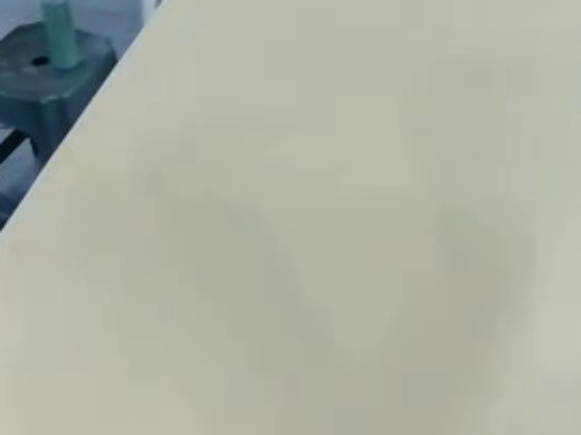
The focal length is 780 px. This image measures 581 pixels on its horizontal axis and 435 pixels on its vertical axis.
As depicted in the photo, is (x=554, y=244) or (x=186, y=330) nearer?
(x=186, y=330)

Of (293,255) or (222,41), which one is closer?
(293,255)

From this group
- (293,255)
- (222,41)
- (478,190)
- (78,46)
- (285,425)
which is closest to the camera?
(285,425)

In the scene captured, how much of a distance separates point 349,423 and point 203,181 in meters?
0.253

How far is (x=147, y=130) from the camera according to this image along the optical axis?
70.4 cm

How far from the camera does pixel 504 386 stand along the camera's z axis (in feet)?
1.755

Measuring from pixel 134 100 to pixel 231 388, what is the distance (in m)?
0.333

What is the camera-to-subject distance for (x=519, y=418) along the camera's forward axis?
51.6 centimetres

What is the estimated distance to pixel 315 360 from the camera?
1.771 ft

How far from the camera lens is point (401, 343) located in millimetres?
556

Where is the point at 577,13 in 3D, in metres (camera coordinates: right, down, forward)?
(0.368, -0.260, 0.932)

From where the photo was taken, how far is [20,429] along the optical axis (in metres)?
0.480

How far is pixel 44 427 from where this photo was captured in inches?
19.03

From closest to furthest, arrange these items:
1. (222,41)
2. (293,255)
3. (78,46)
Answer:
(293,255), (222,41), (78,46)

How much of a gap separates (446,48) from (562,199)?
0.240 m

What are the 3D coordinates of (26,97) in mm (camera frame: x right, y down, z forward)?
(-514, -243, 1472)

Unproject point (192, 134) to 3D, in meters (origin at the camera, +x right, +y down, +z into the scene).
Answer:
(-0.087, -0.075, 0.701)

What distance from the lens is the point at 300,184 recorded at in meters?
0.664

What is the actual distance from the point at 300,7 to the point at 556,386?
0.523 m

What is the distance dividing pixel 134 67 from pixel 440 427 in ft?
1.551

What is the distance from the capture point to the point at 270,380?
1.723 ft

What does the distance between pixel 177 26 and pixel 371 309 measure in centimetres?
41.8
